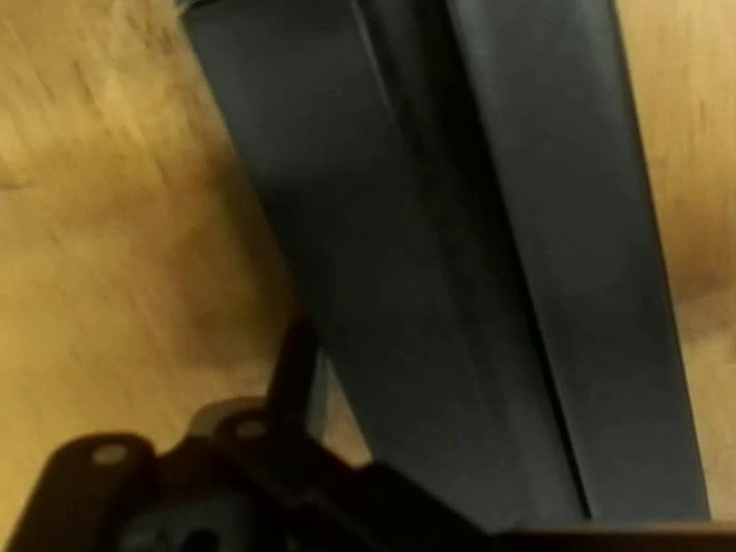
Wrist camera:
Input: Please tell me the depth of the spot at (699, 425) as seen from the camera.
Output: The camera is 181 mm from the spot at (699, 425).
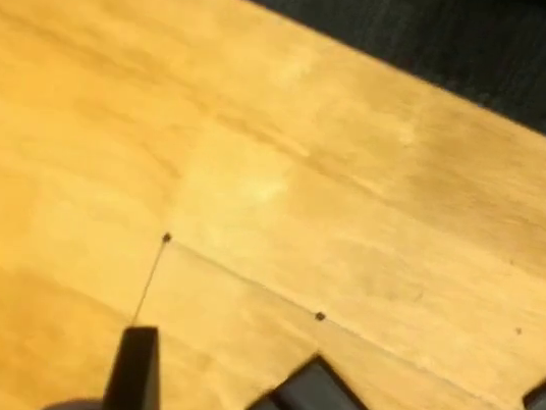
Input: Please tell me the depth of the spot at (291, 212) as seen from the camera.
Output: The camera is 426 mm from the spot at (291, 212).
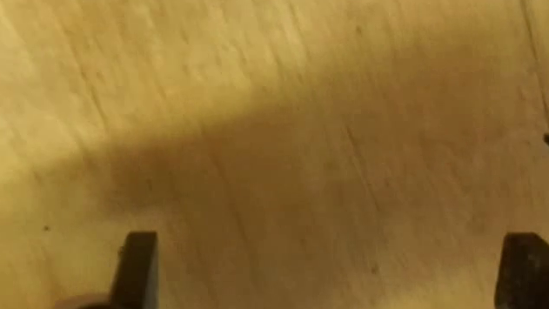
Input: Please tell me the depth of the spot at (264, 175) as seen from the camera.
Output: The camera is 228 mm from the spot at (264, 175).
